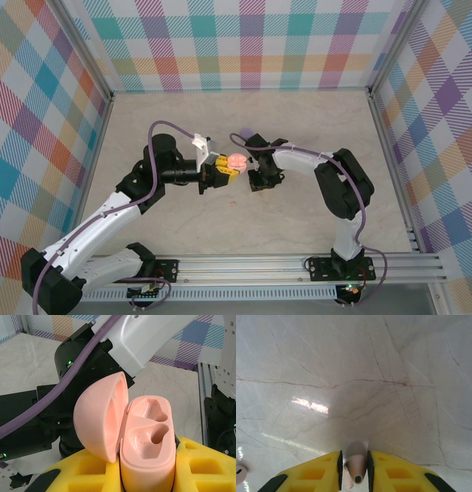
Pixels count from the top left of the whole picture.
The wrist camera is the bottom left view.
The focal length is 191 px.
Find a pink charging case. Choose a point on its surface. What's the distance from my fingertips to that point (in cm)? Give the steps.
Where the fingertips would meet: at (149, 448), depth ≈ 9.3 cm
Pink charging case: at (146, 446), depth ≈ 7.2 cm
Forward = object depth - fingertip depth = 7.2 - 9.3 = -2.1 cm
Right of the fingertips ≈ -0.1 cm
Down from the fingertips ≈ -0.9 cm
Distance = √(forward² + right² + down²) = √((-2.1)² + (-0.1)² + (-0.9)²) = 2.3 cm
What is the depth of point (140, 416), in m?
0.09
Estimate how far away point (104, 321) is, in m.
0.19
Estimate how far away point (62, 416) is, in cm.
19.8
